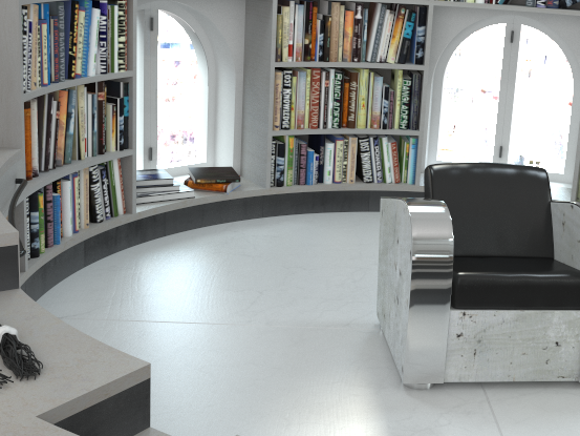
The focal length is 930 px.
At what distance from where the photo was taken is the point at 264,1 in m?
5.17

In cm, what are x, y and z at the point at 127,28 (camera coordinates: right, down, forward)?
(-79, -92, 455)

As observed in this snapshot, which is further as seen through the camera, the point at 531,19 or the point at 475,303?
the point at 531,19

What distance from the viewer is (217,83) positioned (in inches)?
221

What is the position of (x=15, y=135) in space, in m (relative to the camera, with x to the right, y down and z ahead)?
(-1.09, -0.33, 3.78)

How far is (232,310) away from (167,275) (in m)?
0.52

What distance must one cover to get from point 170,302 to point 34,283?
1.88 ft

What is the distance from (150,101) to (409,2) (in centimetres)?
466

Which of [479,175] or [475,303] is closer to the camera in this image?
[475,303]

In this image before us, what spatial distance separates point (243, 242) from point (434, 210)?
183 centimetres

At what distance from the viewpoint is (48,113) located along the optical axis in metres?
4.14

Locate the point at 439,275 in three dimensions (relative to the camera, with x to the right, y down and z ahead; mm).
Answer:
(529, 203, 3258)

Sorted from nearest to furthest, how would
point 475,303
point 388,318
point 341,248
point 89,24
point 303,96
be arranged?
1. point 475,303
2. point 388,318
3. point 89,24
4. point 341,248
5. point 303,96

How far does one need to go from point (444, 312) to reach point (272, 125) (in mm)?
2271

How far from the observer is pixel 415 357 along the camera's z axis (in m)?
3.34

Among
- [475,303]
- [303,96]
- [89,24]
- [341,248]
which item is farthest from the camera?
[303,96]

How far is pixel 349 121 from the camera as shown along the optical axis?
5486 millimetres

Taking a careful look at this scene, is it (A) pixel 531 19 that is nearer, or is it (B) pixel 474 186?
(B) pixel 474 186

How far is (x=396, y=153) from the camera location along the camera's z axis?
5.59 meters

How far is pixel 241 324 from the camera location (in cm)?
393

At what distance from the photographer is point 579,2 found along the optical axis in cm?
538

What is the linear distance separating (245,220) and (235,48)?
1.00 m

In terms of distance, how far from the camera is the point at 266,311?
4069 millimetres
